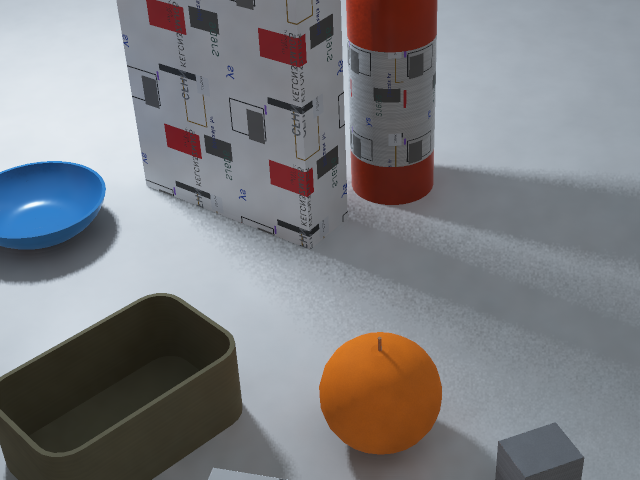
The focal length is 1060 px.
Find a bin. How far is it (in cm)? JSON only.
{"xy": [116, 387], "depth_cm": 77.3}
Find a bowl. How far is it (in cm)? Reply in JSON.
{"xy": [47, 203], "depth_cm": 97.6}
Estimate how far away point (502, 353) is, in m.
0.790
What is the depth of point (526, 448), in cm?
65.8
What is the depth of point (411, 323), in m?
0.822
